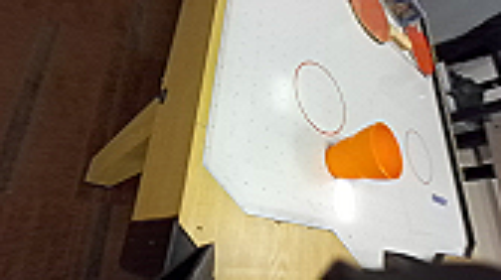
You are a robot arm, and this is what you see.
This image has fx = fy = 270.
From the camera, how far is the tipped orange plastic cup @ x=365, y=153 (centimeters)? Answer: The tipped orange plastic cup @ x=365, y=153 sits about 34 centimeters away.
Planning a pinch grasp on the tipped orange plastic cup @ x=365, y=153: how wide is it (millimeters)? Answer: Around 62 millimeters, I'd say.
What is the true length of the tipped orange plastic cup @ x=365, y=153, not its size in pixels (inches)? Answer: That's around 4 inches.
